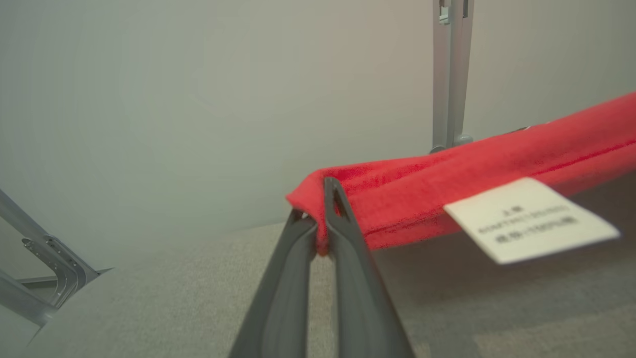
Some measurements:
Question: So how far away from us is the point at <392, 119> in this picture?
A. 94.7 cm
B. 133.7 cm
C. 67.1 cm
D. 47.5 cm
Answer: D

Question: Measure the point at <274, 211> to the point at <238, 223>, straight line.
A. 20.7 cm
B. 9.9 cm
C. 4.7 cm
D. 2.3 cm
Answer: B

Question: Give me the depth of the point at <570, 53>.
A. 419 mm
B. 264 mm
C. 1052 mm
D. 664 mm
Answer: A

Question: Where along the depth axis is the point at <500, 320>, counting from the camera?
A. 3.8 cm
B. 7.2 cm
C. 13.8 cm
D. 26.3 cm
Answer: C

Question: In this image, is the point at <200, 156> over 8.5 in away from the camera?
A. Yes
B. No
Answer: A

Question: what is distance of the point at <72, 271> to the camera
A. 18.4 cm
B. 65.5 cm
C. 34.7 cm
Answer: B

